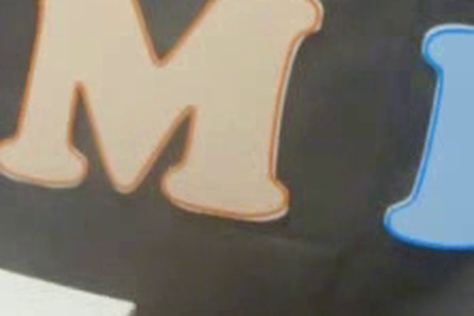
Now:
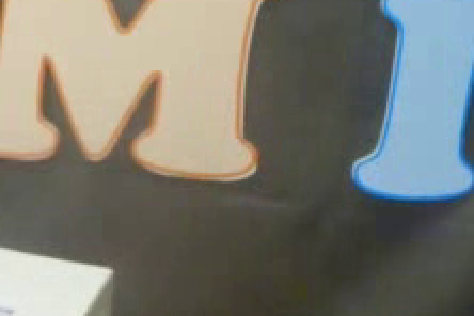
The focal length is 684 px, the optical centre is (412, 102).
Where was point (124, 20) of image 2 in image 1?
[161, 52]
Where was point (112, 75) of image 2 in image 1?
[145, 107]
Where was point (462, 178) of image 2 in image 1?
out of view
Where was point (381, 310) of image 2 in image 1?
out of view
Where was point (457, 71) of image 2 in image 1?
out of view
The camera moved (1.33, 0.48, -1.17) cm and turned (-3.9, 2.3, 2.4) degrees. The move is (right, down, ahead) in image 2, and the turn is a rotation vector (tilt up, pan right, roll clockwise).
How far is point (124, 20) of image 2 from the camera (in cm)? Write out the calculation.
Same point in image 1: (161, 52)
Lens distortion: too large to triangulate
Depth ≈ 78.7 cm
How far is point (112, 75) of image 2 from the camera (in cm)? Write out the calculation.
Same point in image 1: (145, 107)
Lens distortion: too large to triangulate
Depth ≈ 78.3 cm
